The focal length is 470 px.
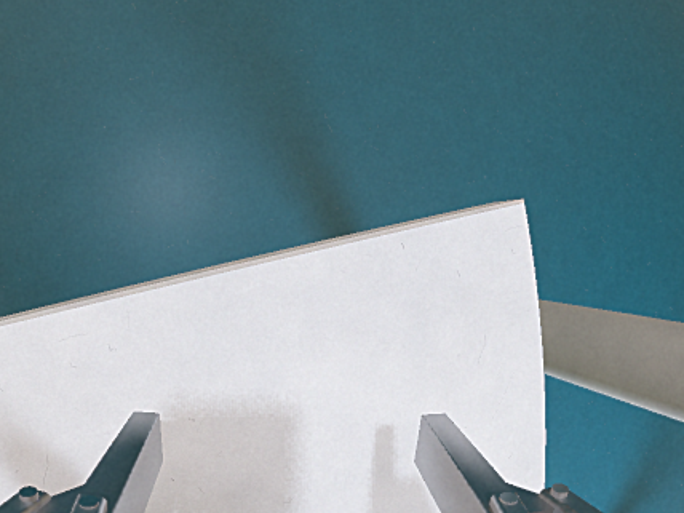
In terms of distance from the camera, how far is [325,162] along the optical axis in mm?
1096

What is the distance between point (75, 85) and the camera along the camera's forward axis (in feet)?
2.94

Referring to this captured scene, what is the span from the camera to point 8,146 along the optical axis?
0.85m

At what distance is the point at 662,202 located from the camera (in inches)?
61.40

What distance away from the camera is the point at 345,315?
0.20m

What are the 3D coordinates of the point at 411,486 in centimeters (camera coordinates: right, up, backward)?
(3.8, -11.3, -21.6)

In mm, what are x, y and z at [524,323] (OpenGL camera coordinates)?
(97, -34, -235)

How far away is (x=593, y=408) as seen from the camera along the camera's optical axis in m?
1.45

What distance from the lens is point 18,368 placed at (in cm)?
15.4

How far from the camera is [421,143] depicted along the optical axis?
118.1 cm

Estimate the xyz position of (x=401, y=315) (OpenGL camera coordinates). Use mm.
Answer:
(27, -26, -210)

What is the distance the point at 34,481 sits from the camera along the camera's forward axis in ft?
0.51
